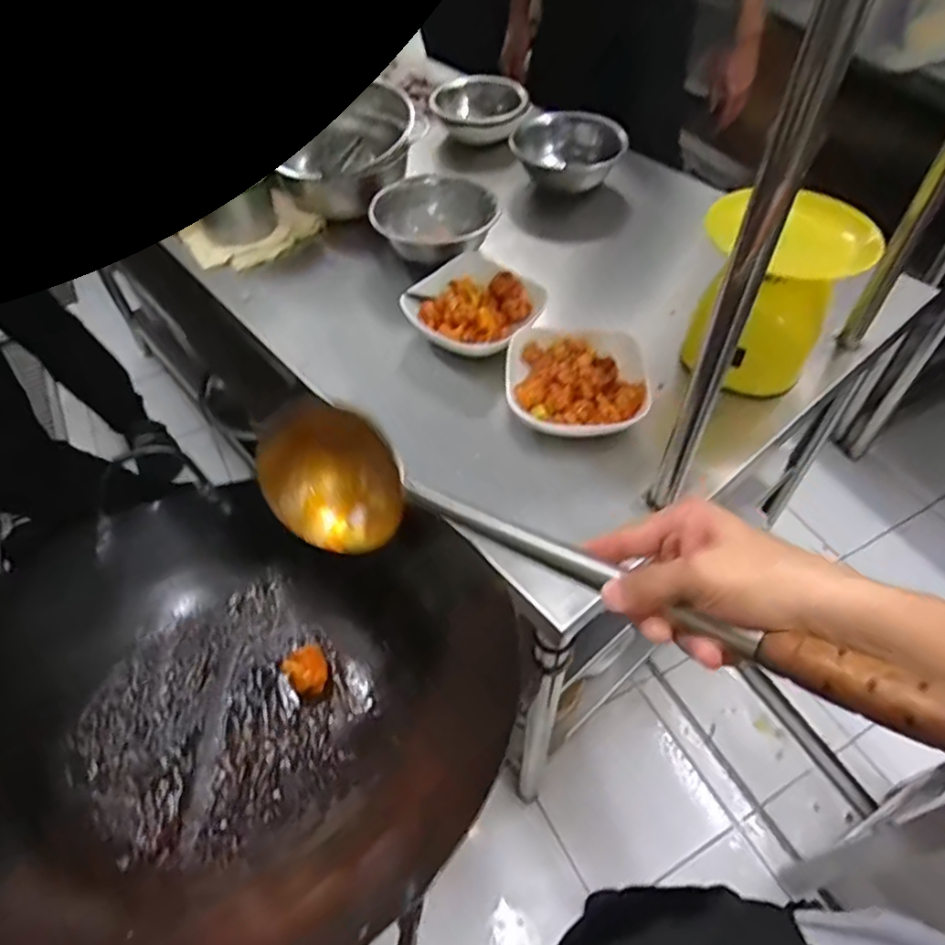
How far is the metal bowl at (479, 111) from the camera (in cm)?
106.7
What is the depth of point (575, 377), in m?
0.681
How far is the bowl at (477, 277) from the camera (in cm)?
78.8
